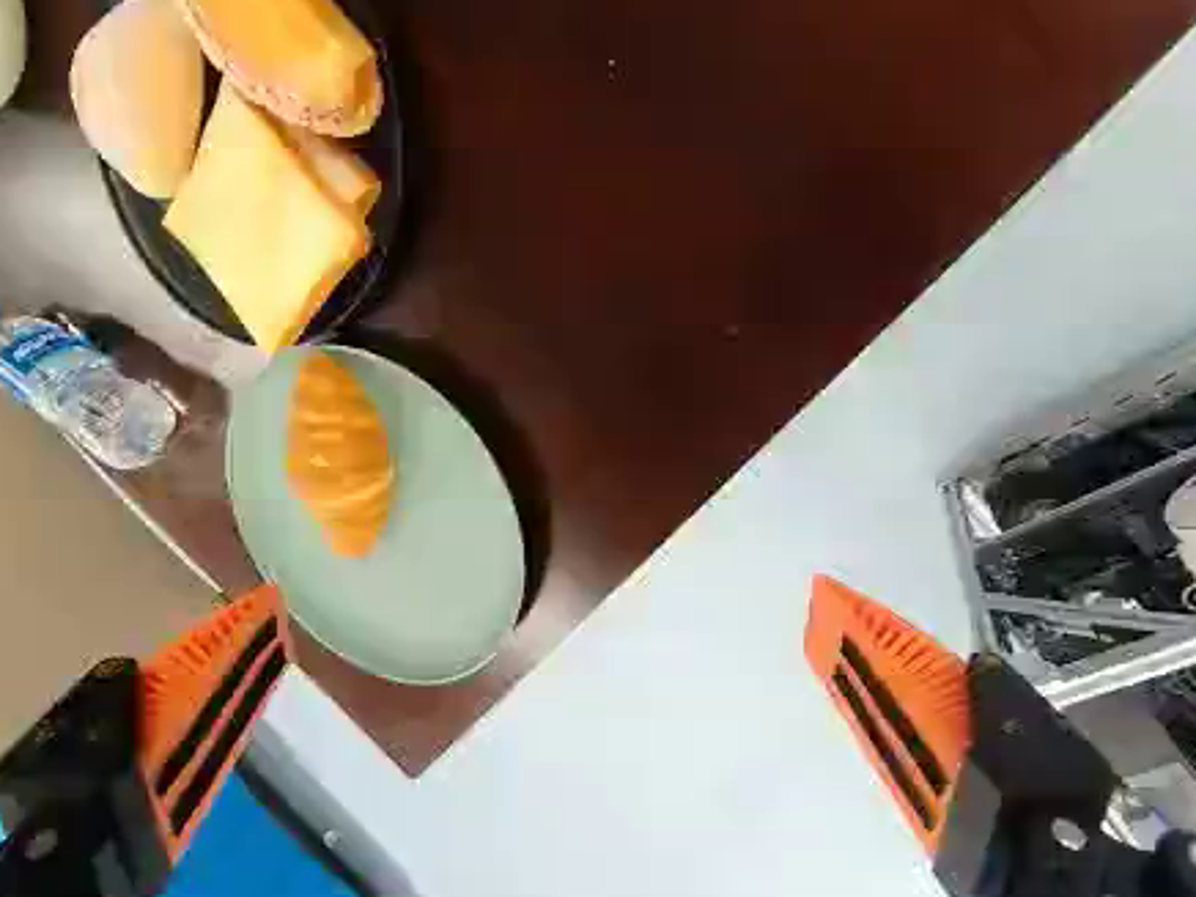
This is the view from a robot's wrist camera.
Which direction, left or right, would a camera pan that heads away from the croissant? right
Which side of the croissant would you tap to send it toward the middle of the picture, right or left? left
